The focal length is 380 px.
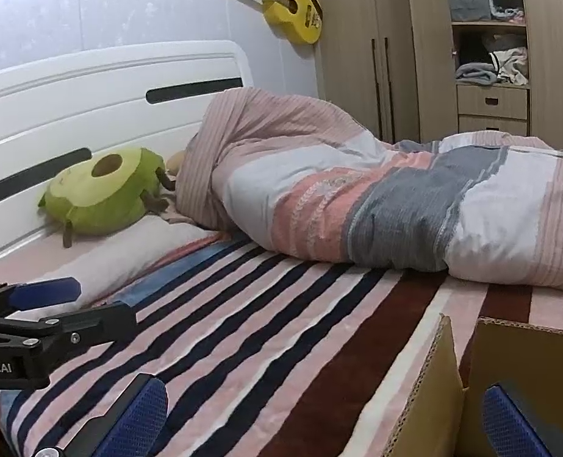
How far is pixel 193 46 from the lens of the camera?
1.415 m

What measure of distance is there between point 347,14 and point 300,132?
1446 millimetres

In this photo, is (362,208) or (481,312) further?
(362,208)

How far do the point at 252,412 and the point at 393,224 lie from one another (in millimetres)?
371

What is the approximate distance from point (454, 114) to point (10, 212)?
6.823 ft

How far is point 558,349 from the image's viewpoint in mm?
169

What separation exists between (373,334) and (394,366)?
7.7 centimetres

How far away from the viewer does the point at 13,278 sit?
0.697m

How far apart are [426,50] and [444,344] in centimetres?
177.2

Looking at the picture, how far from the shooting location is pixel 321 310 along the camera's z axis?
56.7 cm

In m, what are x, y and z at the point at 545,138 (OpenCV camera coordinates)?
(1.378, -0.534, 1.607)

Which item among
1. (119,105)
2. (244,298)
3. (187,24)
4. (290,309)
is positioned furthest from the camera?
(187,24)

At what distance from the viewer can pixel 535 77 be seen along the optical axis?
1.527 metres

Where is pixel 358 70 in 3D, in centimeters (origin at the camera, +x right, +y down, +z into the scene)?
(44.6, -98.5, 213.5)

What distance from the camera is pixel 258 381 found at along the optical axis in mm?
431

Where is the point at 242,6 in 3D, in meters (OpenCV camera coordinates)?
(-0.231, -1.175, 1.725)

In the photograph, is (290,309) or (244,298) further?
(244,298)

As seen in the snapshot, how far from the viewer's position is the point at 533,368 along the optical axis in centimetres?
18.4

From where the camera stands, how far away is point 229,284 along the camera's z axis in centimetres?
70.2

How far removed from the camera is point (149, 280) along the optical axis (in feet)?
2.463

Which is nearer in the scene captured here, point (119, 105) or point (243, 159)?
point (243, 159)

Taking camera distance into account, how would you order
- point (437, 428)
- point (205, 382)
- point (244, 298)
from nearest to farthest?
point (437, 428), point (205, 382), point (244, 298)

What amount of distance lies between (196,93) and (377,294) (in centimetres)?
119.7
